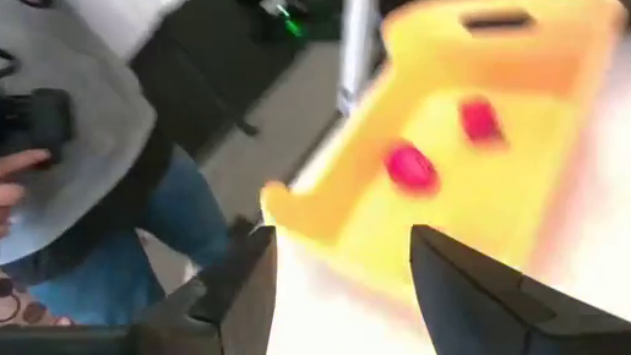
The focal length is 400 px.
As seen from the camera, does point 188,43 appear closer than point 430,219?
No

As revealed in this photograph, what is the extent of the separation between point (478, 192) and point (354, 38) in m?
0.199

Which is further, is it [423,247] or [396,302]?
[396,302]

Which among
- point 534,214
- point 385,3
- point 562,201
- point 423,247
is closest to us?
point 423,247

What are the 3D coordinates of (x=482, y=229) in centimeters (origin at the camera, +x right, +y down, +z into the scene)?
(10.6, 3.3, 25.3)

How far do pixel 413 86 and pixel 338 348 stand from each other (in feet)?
0.649

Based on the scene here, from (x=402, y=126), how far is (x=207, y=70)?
1.047 m

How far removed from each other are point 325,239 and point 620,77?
0.242 meters

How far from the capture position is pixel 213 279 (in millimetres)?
72

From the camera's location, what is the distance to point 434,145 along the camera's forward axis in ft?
1.044

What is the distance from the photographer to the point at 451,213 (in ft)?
0.892

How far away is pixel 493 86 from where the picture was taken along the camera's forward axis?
0.289 metres

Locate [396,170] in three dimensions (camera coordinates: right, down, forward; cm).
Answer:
(6.0, -0.5, 29.6)

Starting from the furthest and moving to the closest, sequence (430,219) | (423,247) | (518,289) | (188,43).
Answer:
1. (188,43)
2. (430,219)
3. (423,247)
4. (518,289)

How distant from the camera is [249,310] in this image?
7.9 cm

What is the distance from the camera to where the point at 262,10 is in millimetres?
545

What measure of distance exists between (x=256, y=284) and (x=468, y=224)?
0.209 m

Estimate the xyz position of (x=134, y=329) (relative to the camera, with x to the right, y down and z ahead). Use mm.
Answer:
(-17, 14, 36)

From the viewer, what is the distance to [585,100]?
0.625ft

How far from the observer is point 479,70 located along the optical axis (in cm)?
28.6

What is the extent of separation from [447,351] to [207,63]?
1268 mm

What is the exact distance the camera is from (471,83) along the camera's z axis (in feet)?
0.979

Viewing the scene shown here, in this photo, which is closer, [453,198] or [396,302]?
[396,302]
